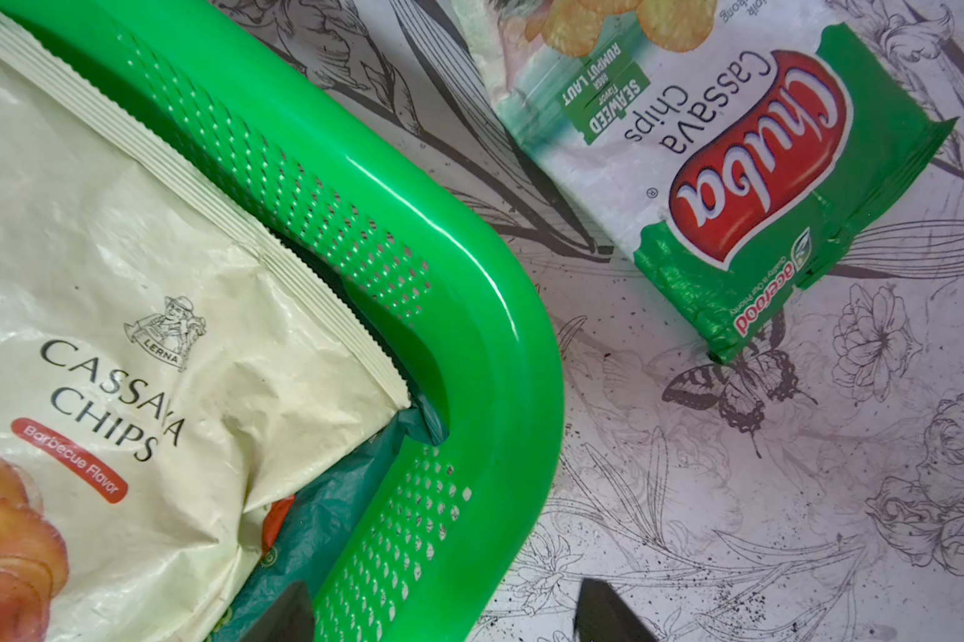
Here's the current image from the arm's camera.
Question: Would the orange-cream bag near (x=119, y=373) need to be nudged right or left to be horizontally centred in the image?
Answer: right

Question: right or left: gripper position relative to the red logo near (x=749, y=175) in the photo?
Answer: left

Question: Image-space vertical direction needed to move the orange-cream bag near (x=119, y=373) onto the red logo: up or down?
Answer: up

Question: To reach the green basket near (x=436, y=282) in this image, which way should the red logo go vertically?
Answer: down

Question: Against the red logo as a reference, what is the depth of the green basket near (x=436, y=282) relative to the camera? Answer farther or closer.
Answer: closer

